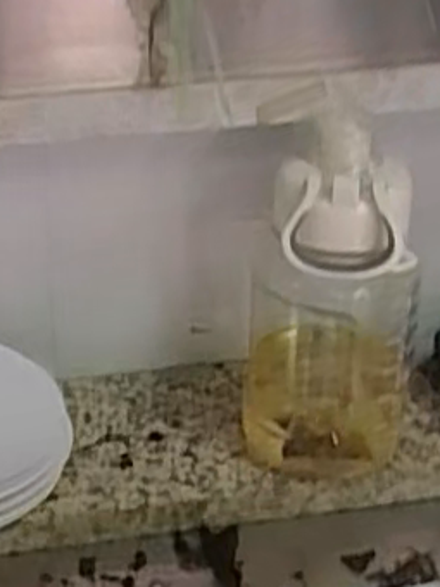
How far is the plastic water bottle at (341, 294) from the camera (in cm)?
57.9
